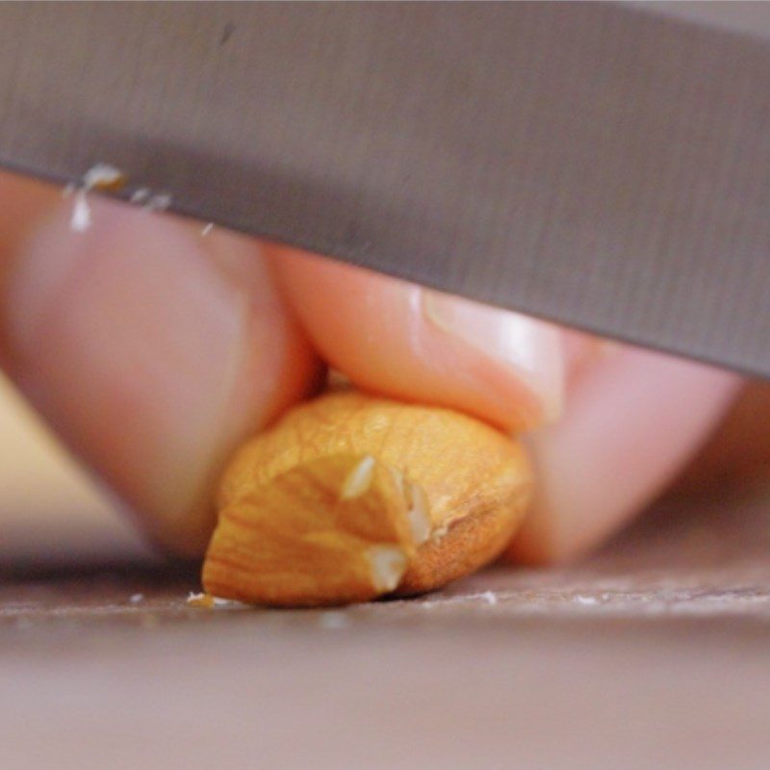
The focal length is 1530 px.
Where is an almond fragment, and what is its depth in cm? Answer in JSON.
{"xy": [362, 503], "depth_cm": 6.5}
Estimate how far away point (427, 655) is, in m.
0.064
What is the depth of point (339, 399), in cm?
7.1
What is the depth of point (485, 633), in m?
0.065
